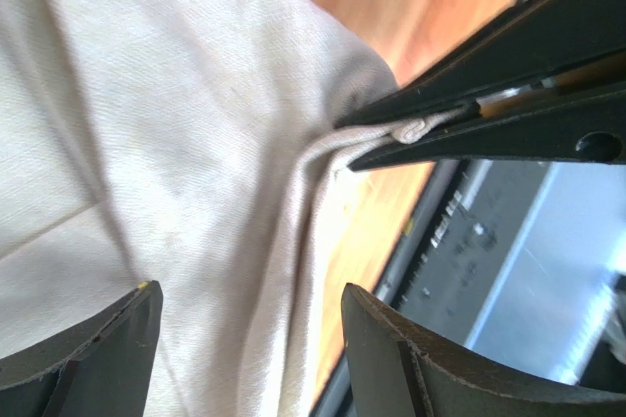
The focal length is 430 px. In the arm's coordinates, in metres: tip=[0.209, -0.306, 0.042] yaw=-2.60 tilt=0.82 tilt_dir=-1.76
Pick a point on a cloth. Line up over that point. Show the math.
Cloth: at (87, 147)
Where the gripper would land: (205, 267)
Error right in the image ≈ -0.042 m
Error up in the image ≈ 0.051 m
Image right, in the arm's axes = (cos(yaw), sin(yaw)) = (cos(-2.60), sin(-2.60)) = (-0.857, -0.516)
Image up, in the arm's axes = (-sin(yaw), cos(yaw)) = (0.516, -0.857)
Move = error right · image right + error up · image up = -0.042 · (-0.857, -0.516) + 0.051 · (0.516, -0.857) = (0.062, -0.022) m
New position = tip + move = (0.209, -0.306) + (0.062, -0.022) = (0.271, -0.328) m
Distance to move = √(0.062² + (-0.022)²) = 0.066 m
Already lined up (within 0.02 m)? 0.066 ≥ 0.02, so no
